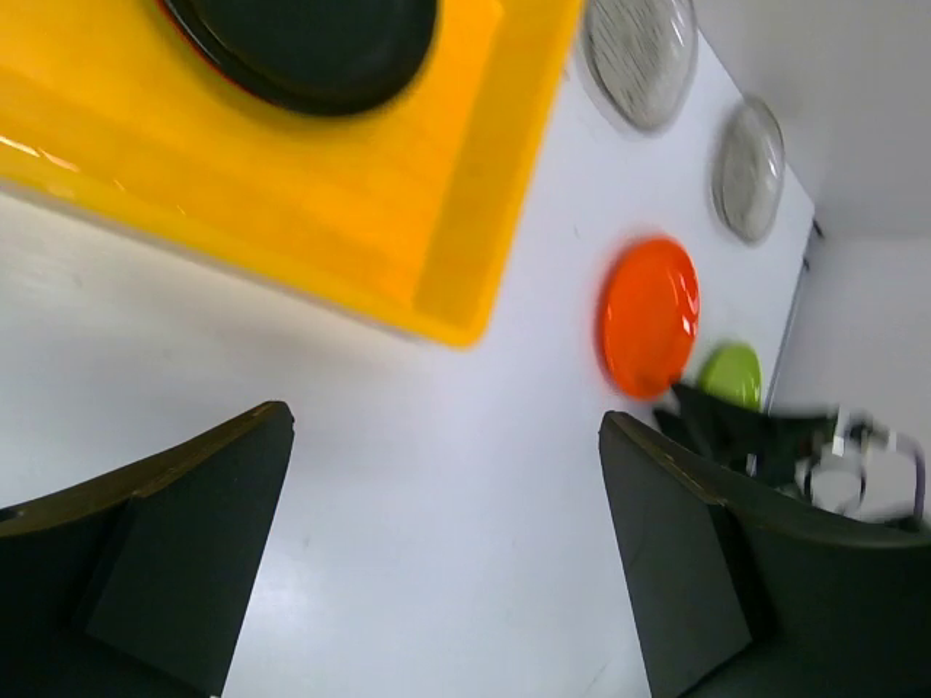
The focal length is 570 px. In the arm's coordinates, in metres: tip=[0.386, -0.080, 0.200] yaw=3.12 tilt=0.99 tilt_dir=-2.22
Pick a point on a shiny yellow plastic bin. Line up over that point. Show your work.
Shiny yellow plastic bin: pixel (383, 211)
Going straight down, the gripper lands at: (209, 347)
Offset right in the image ~ 0.100 m
Offset up in the image ~ 0.074 m
Image right, in the arm's axes = (cos(yaw), sin(yaw)) = (cos(3.12), sin(3.12)) = (-1.000, 0.022)
Image up, in the arm's axes = (-sin(yaw), cos(yaw)) = (-0.022, -1.000)
Move = offset right * image right + offset up * image up = 0.100 * (-1.000, 0.022) + 0.074 * (-0.022, -1.000) = (-0.102, -0.072) m
New position = tip + move = (0.386, -0.080) + (-0.102, -0.072) = (0.284, -0.152) m
Distance to move = sqrt((-0.102)**2 + (-0.072)**2) = 0.125 m
Lined up already (within 0.02 m)? 0.125 >= 0.02, so no
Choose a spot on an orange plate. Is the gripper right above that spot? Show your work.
Orange plate: pixel (650, 294)
Going straight down, the gripper lands at: (209, 347)
Offset right in the image ~ 0.391 m
Offset up in the image ~ 0.020 m
Image right, in the arm's axes = (cos(yaw), sin(yaw)) = (cos(3.12), sin(3.12)) = (-1.000, 0.022)
Image up, in the arm's axes = (-sin(yaw), cos(yaw)) = (-0.022, -1.000)
Move = offset right * image right + offset up * image up = 0.391 * (-1.000, 0.022) + 0.020 * (-0.022, -1.000) = (-0.391, -0.011) m
New position = tip + move = (0.386, -0.080) + (-0.391, -0.011) = (-0.005, -0.091) m
Distance to move = sqrt((-0.391)**2 + (-0.011)**2) = 0.391 m
Lined up (within 0.02 m)? 0.391 >= 0.02, so no
